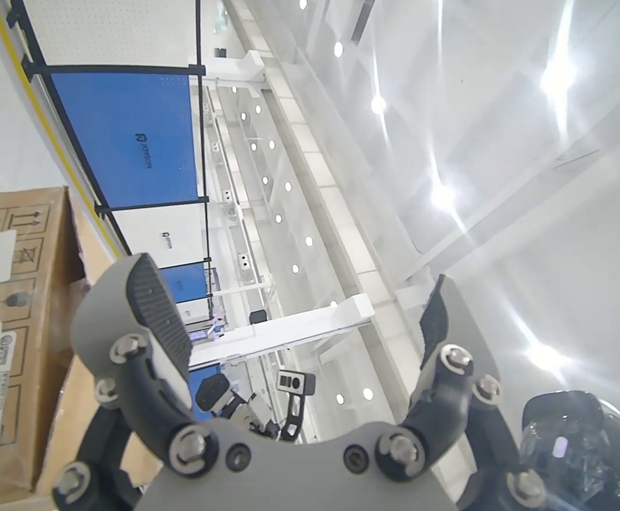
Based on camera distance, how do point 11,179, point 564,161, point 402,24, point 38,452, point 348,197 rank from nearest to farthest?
point 38,452
point 11,179
point 564,161
point 402,24
point 348,197

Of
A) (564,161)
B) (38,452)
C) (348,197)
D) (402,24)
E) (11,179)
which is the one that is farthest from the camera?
(348,197)

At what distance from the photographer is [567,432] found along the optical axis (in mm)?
423

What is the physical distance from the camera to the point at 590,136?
320.2cm

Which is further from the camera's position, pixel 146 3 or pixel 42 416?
pixel 146 3

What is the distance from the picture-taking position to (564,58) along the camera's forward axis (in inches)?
123.89

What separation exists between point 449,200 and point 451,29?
2579mm

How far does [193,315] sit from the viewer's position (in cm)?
579.5

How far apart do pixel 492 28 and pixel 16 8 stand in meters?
5.062

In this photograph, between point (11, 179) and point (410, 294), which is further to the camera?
point (410, 294)

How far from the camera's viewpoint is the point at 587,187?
3.284 m

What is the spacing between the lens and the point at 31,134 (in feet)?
5.513

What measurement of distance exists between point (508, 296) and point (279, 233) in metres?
5.968

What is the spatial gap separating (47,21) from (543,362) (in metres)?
6.291

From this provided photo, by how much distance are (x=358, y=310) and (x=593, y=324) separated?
3.475 meters

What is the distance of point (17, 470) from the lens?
4.72 inches

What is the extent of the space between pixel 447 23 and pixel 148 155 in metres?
4.717

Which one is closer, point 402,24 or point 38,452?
point 38,452

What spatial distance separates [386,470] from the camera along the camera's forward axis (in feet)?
0.177

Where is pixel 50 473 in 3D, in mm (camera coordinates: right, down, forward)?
(-144, 121, 133)

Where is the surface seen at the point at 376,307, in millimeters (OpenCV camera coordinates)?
(1358, 1073, 5773)

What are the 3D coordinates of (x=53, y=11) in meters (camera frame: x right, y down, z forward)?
(-1.524, -1.458, 1.453)

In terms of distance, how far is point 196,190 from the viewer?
305.0cm
